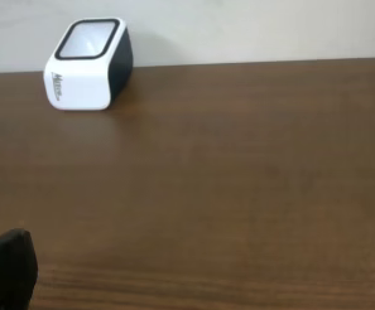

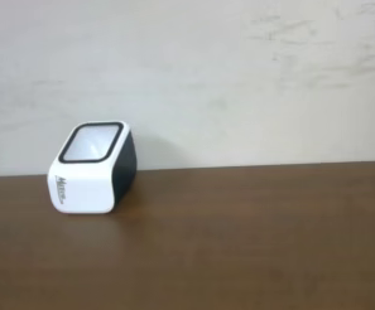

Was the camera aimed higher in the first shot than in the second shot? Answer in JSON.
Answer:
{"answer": "no"}
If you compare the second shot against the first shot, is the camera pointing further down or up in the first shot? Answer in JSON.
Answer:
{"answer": "down"}
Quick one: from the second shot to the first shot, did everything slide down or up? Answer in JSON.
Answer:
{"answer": "up"}
